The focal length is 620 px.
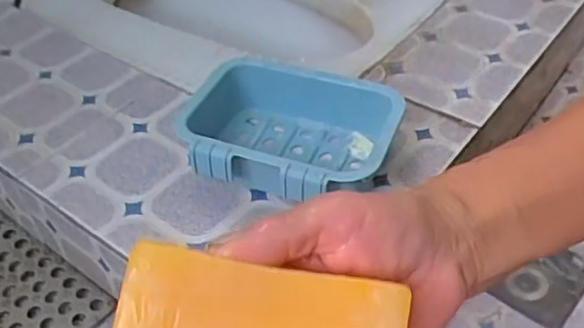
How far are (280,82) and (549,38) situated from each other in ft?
1.036

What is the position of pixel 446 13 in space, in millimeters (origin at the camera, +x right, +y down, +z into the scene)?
(183, -180, 732)

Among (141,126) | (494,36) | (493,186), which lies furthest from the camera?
(494,36)

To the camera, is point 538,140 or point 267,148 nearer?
point 538,140

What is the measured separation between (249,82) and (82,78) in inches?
7.97

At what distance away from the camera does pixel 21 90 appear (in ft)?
2.130

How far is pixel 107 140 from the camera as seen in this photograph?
58.3cm

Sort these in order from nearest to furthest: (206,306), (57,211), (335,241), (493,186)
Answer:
(206,306), (335,241), (493,186), (57,211)

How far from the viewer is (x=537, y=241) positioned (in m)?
0.318

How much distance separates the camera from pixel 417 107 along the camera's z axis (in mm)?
603

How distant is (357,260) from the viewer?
0.270 meters

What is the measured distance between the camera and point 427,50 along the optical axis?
672mm

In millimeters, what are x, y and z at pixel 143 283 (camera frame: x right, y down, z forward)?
(-58, 47, 240)

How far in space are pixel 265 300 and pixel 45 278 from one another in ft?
1.348

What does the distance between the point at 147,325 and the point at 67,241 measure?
357 mm

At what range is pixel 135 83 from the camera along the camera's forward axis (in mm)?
656

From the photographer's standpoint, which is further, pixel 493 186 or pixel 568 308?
pixel 568 308

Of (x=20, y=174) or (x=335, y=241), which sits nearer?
(x=335, y=241)

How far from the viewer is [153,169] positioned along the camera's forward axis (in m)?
0.550

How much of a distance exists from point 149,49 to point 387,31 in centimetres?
27.6

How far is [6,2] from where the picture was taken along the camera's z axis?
795 millimetres

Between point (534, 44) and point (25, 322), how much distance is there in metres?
0.583

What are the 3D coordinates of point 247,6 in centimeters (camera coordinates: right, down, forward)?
(-6.6, -23.4, 91.6)
